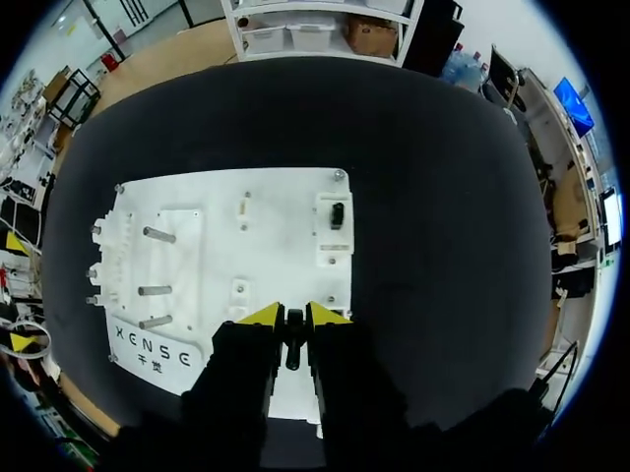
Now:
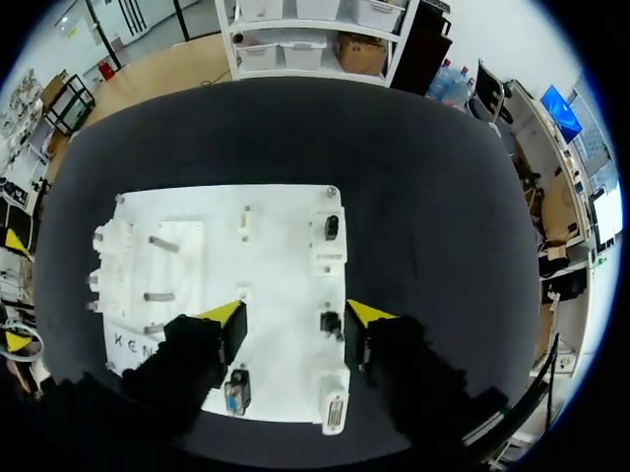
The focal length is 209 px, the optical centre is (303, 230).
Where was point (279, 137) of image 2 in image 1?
[282, 118]
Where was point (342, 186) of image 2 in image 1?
[349, 168]
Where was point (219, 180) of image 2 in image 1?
[218, 165]
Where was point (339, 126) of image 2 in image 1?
[347, 106]
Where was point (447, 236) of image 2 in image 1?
[461, 227]
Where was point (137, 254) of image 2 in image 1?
[136, 245]
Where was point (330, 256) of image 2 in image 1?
[335, 246]
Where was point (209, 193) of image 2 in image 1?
[207, 179]
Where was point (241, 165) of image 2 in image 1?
[242, 149]
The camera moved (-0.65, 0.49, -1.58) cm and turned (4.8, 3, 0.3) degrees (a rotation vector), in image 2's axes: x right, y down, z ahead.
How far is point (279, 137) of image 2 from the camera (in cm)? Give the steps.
Match in image 1: (282, 118)
Lens distortion: too large to triangulate
Estimated depth ≈ 24.0 cm
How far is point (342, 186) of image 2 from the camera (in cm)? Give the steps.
Match in image 1: (349, 168)
Lens distortion: small
Without the rotation = (349, 168) rotated by (-4.8, -3, -0.3) degrees = (337, 187)
Disparity in x = 337 − 342 = -5 px, too small to triangulate
Estimated depth ≈ 22.2 cm
